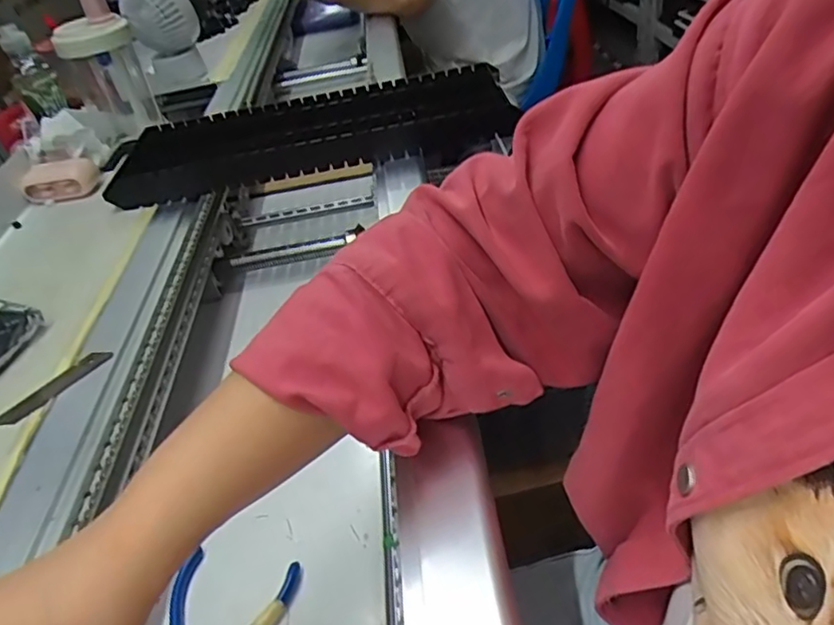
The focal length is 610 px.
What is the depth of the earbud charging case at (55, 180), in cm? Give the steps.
Opposite edges: (19, 187), (100, 173)
Real size ≈ 8.5 cm
Apparent size = √((100 - 19)² + (187 - 173)²) = 82 px
Depth = focal length × real size / apparent size = 610 × 8.5 / 82 = 63.2 cm
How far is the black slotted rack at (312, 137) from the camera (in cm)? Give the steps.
Opposite edges: (103, 191), (518, 111)
Real size ≈ 44.7 cm
Apparent size = √((518 - 103)² + (191 - 111)²) = 423 px
Depth = focal length × real size / apparent size = 610 × 44.7 / 423 = 64.5 cm
